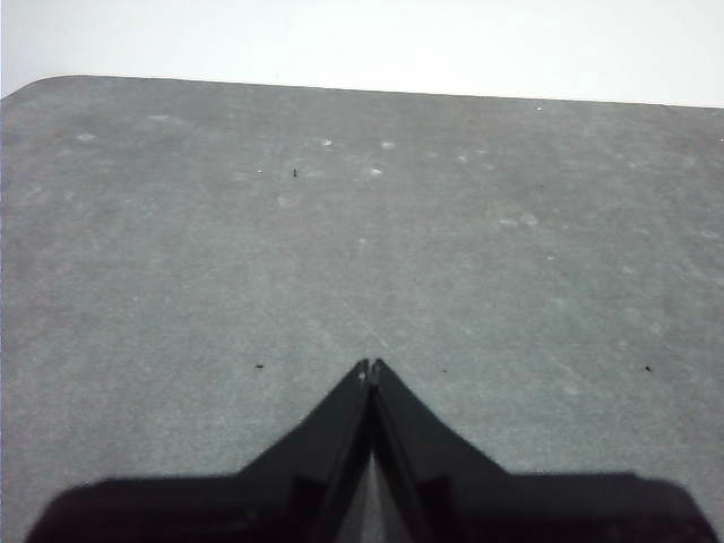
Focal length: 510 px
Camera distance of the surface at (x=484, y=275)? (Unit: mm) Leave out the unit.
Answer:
360
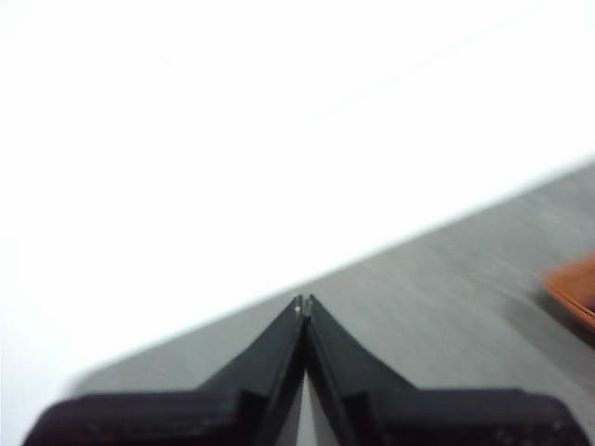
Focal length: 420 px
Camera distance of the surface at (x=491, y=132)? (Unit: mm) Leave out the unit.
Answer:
914
